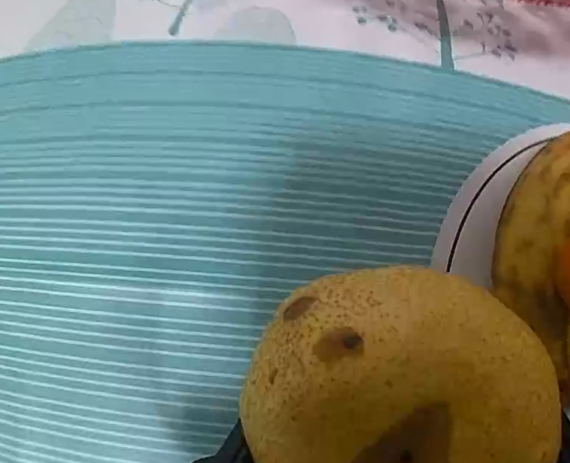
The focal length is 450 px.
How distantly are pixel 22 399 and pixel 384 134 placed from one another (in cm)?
17.5

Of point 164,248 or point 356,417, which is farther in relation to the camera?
point 164,248

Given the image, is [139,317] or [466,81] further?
[466,81]

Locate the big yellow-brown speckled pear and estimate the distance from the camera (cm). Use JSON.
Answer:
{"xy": [400, 412], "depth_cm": 7.1}

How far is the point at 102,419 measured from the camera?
0.457ft

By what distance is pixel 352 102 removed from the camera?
178 mm

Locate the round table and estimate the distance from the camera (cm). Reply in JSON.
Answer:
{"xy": [36, 187], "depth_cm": 16.9}

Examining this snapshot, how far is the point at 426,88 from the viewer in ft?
0.596

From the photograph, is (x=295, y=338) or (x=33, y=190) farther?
(x=33, y=190)

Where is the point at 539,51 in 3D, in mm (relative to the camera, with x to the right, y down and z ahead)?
(125, -100, 194)

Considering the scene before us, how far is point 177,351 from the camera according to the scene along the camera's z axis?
0.147 meters

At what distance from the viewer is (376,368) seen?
0.237 ft

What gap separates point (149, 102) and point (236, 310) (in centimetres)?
9.7

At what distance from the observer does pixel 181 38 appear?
0.629 ft

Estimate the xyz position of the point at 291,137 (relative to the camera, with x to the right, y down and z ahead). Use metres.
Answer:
(0.001, -0.036, 0.173)

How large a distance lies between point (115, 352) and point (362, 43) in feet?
0.529

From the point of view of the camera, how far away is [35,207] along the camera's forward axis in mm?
166

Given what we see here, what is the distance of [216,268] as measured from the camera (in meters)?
0.156

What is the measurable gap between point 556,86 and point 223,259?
0.177 m
